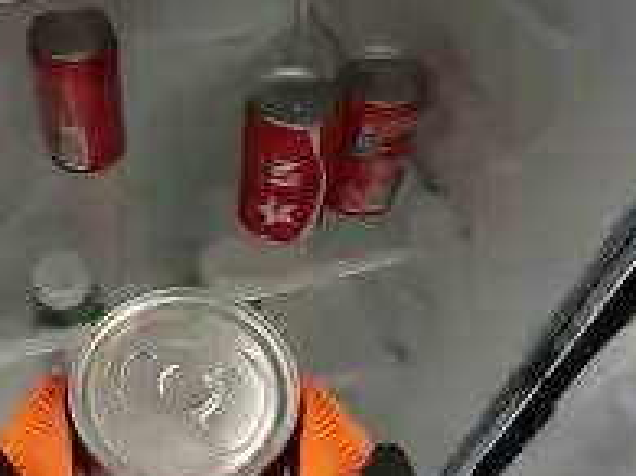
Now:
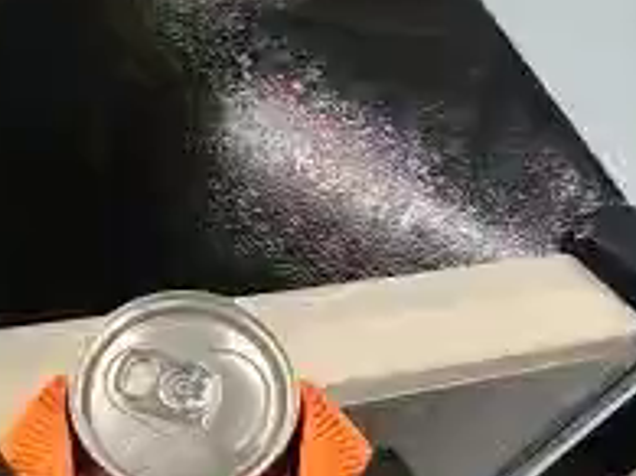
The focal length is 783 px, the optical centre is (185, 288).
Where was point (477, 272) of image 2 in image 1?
out of view
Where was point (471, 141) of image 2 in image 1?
out of view
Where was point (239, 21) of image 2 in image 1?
out of view
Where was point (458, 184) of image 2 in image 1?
out of view
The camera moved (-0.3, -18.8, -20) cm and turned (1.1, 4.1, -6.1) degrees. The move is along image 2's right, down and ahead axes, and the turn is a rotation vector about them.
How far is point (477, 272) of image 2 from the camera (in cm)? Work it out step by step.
Match in image 1: out of view, so can't triangulate
Depth by eye ≈ 37.8 cm
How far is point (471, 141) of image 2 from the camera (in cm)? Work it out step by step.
Match in image 1: out of view, so can't triangulate
Depth by eye ≈ 43.8 cm
